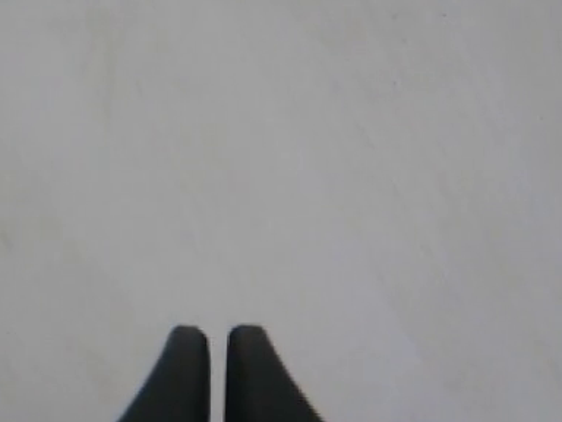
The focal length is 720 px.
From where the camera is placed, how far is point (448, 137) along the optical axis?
0.865 feet

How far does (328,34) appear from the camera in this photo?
0.250 meters

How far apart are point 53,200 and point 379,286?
124 millimetres

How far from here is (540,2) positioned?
0.256m

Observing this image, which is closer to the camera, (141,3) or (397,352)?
(141,3)

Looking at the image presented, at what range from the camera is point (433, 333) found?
0.923ft

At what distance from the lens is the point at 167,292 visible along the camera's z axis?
0.872 feet

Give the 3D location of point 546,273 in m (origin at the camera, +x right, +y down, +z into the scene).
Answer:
(0.098, 0.023, 0.280)

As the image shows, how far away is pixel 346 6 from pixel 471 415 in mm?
163

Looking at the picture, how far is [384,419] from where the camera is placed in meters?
0.288

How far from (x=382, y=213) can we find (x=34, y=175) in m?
0.126

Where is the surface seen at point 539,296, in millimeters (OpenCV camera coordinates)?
(96, 32, 282)

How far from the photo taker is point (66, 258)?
0.259 m

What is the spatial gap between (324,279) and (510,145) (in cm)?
8.2

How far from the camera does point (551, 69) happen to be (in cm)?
26.2

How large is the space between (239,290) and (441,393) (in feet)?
0.291

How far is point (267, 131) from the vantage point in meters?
0.256

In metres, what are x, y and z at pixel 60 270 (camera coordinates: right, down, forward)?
(-0.080, 0.022, 0.259)

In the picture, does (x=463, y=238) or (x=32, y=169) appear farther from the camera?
(x=463, y=238)
